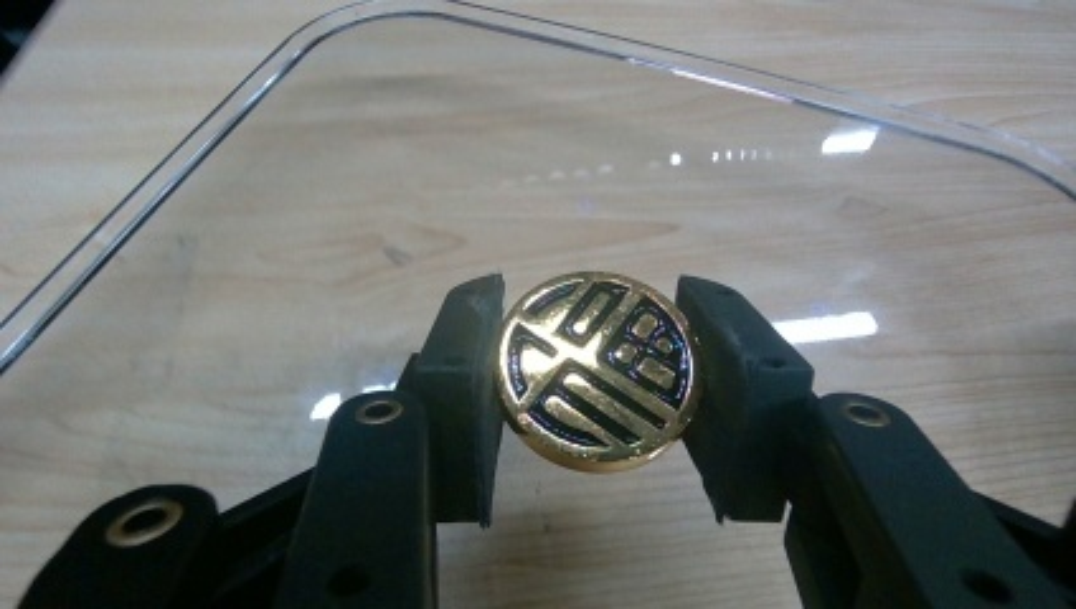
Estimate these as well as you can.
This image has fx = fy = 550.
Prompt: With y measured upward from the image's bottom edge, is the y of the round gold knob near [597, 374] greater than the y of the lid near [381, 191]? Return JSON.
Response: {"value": "no"}

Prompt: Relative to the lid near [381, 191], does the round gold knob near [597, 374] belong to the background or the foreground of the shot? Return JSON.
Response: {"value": "the foreground"}

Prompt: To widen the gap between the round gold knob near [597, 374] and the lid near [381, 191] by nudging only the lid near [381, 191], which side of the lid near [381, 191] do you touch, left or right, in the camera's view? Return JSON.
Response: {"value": "right"}

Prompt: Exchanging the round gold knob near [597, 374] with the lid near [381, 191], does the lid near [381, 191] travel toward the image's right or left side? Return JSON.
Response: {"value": "right"}

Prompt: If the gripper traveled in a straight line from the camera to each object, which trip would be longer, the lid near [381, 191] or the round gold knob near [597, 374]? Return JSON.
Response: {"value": "the lid"}

